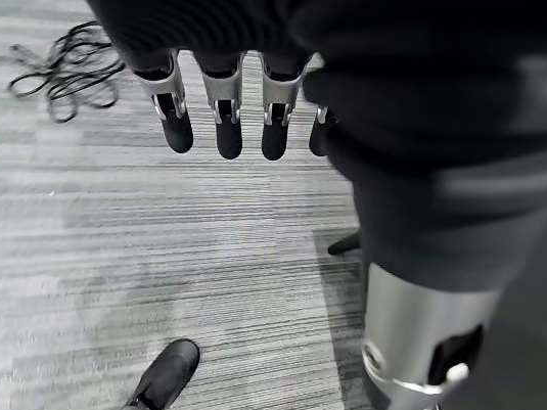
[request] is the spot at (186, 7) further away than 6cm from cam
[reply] yes
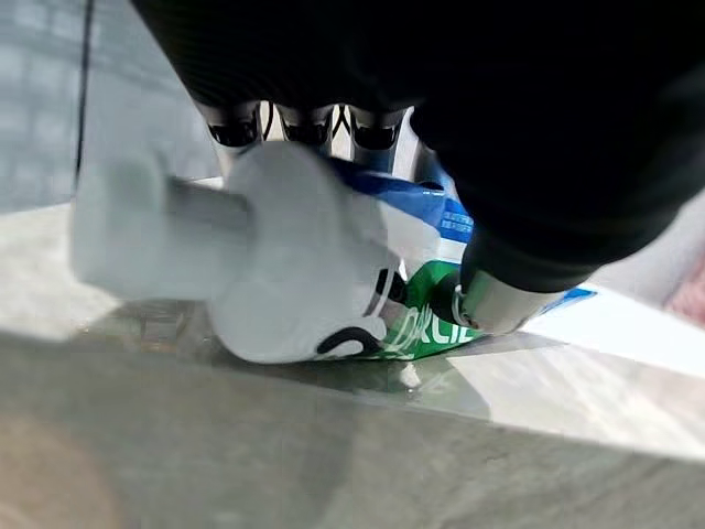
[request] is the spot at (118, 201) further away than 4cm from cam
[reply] yes
